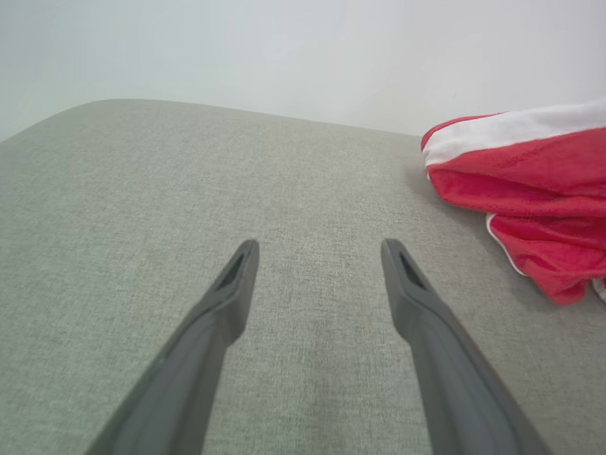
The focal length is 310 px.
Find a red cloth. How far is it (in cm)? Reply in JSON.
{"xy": [586, 190], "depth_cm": 17.7}
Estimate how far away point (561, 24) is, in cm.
48.4
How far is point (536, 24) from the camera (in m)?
0.485
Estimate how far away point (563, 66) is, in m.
0.521
